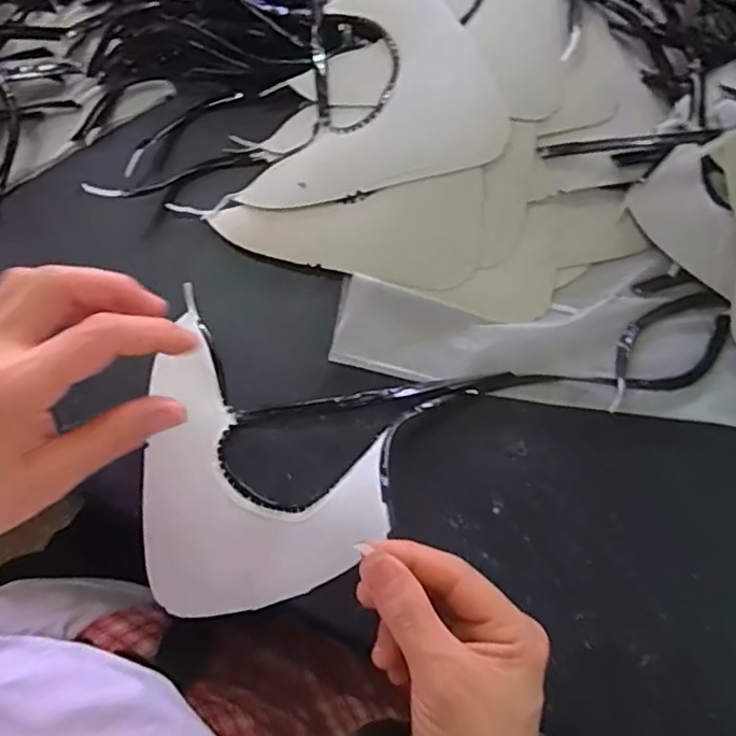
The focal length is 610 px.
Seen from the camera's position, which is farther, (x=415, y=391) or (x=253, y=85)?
(x=253, y=85)

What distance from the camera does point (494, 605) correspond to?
0.27 metres

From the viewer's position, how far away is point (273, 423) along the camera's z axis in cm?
37.1

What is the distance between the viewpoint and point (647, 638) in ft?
1.09

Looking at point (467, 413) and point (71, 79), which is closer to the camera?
point (467, 413)

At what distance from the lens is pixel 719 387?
14.52 inches

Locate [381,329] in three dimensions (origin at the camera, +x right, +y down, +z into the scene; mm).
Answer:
(8, -24, 380)

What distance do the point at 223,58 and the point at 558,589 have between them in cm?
41.3

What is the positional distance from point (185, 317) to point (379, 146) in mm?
165

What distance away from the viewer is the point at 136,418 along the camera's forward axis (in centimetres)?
25.9

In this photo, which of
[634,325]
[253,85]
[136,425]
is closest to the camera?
[136,425]

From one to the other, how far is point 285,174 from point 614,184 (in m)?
0.21

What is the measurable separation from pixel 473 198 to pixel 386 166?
0.06 meters

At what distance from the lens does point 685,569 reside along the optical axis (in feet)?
1.13

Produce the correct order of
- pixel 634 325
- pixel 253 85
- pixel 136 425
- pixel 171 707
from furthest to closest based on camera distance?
pixel 253 85 → pixel 634 325 → pixel 171 707 → pixel 136 425

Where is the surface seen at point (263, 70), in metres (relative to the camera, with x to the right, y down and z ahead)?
(-0.074, -0.211, 0.433)

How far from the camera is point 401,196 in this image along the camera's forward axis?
386mm

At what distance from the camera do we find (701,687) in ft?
1.06

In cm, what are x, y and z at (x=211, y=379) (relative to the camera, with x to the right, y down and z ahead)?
(-9.7, 0.7, 37.9)

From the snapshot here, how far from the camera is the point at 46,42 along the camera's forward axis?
440 mm

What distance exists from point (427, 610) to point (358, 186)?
0.26 meters

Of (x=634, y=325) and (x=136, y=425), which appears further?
(x=634, y=325)

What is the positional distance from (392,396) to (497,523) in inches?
3.78
